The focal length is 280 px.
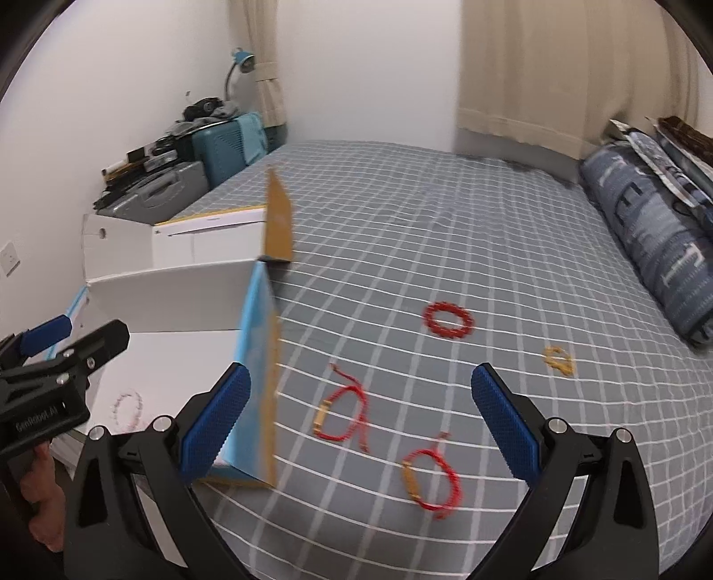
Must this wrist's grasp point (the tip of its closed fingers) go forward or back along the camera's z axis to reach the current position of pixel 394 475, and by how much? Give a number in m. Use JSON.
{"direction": "forward", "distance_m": 0.102}

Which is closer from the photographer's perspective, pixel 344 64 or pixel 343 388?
pixel 343 388

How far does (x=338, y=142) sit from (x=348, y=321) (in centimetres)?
105.8

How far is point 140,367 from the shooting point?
12.06 inches

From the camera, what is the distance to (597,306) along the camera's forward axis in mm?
412

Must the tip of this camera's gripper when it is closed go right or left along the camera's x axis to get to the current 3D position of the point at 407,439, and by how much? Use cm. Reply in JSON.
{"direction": "right", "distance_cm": 4.6}

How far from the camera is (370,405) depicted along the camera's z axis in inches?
11.64

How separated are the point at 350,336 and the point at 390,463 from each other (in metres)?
0.181

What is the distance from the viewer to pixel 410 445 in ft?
0.839

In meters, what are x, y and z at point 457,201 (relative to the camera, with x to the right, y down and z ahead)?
(0.287, -0.269, 0.775)

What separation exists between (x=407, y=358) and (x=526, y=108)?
1004 mm

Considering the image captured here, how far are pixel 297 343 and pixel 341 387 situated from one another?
0.092 metres

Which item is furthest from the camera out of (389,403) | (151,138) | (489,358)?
(151,138)

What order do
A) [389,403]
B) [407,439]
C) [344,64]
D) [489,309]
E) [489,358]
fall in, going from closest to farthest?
[407,439], [389,403], [489,358], [489,309], [344,64]

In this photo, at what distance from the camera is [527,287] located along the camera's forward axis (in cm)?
46.7

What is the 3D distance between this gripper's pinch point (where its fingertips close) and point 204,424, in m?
0.080

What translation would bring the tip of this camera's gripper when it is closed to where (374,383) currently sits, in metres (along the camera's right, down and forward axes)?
(0.012, 0.075, 0.187)

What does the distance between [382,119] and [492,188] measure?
23.17 inches

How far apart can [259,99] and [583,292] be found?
1427mm

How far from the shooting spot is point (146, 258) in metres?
0.471

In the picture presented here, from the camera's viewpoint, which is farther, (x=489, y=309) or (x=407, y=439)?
(x=489, y=309)

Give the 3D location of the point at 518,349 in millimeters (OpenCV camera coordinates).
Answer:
(224, 87, 348)

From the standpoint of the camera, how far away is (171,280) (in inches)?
11.94

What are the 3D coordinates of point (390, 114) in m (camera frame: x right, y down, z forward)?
(0.118, -0.773, 1.033)

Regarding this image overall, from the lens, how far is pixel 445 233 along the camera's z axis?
62.5cm

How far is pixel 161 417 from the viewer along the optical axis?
61mm

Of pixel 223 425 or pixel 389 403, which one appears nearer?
pixel 223 425
